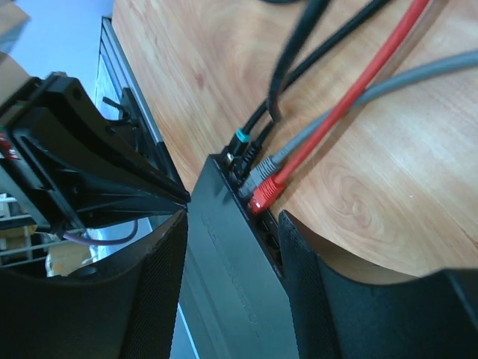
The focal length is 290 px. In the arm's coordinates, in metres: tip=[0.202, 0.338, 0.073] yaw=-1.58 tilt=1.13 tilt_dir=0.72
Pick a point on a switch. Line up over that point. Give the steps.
Switch: pixel (231, 299)
Where the gripper would land: (314, 202)
Error right in the picture ≈ -0.060 m
Error up in the picture ≈ -0.087 m
Picture right, in the arm's axes = (cos(yaw), sin(yaw)) = (cos(-1.58), sin(-1.58)) = (-0.009, -1.000)
Picture up, in the arm's axes = (-sin(yaw), cos(yaw)) = (1.000, -0.009)
Move = error right × picture right + error up × picture up = -0.060 × (-0.009, -1.000) + (-0.087) × (1.000, -0.009) = (-0.086, 0.061) m
New position = tip + move = (0.202, 0.338) + (-0.086, 0.061) = (0.116, 0.399) m
Distance to move = √((-0.086)² + 0.061²) = 0.105 m
Lined up already (within 0.02 m)? 0.105 ≥ 0.02, so no
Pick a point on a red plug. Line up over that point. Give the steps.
Red plug: pixel (265, 193)
Where the gripper would land: (314, 202)
Error right in the picture ≈ -0.029 m
Error up in the picture ≈ 0.004 m
Picture right, in the arm's axes = (cos(yaw), sin(yaw)) = (cos(-1.58), sin(-1.58)) = (-0.009, -1.000)
Picture up, in the arm's axes = (-sin(yaw), cos(yaw)) = (1.000, -0.009)
Move = error right × picture right + error up × picture up = -0.029 × (-0.009, -1.000) + 0.004 × (1.000, -0.009) = (0.004, 0.029) m
New position = tip + move = (0.202, 0.338) + (0.004, 0.029) = (0.206, 0.367) m
Distance to move = √(0.004² + 0.029²) = 0.029 m
Lined up already (within 0.02 m)? 0.029 ≥ 0.02, so no
